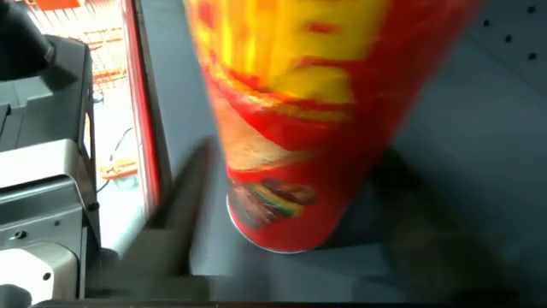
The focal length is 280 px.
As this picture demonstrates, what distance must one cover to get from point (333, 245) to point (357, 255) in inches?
0.55

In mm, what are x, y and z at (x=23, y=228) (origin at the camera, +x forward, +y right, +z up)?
(292, -262, -79)

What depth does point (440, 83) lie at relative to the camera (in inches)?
9.57

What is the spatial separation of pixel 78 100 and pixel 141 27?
16.1cm

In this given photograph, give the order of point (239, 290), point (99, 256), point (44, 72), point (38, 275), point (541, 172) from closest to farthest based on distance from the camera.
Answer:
point (239, 290) → point (541, 172) → point (38, 275) → point (99, 256) → point (44, 72)

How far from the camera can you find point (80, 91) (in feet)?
1.223

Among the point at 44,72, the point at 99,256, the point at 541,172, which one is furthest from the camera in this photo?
the point at 44,72

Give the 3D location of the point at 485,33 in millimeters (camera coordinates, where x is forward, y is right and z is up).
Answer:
(257, 197, 111)

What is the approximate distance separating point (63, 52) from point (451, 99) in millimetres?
488

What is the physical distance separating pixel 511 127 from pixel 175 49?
0.943ft

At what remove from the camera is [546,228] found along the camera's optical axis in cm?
17.2

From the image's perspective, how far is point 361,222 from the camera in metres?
0.167

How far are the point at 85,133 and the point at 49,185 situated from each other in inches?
3.23

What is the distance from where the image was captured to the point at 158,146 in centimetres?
19.2

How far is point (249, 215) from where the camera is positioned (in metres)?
0.114

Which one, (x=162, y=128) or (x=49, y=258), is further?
(x=49, y=258)

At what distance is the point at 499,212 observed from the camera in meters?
0.176

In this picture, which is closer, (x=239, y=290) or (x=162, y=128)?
(x=239, y=290)

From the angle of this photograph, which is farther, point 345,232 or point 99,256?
point 99,256

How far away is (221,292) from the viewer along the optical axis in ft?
0.471

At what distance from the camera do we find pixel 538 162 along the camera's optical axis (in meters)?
0.199

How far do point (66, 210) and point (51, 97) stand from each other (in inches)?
6.17

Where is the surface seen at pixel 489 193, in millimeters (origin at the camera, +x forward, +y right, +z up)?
(183, 144, -27)
